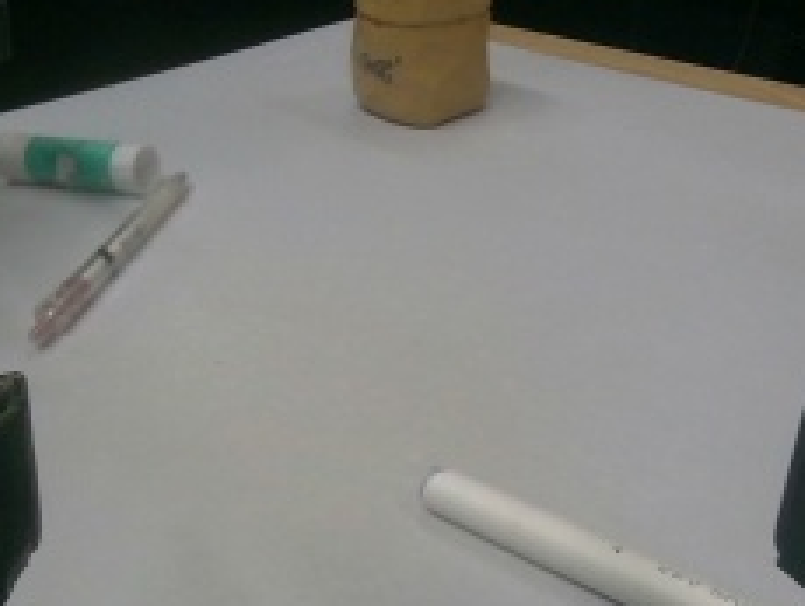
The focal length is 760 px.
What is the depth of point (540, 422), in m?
0.234
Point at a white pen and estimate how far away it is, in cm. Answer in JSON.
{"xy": [57, 313], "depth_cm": 30.2}
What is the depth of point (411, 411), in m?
0.244
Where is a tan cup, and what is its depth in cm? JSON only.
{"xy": [418, 54], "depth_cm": 41.9}
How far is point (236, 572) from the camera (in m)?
0.200
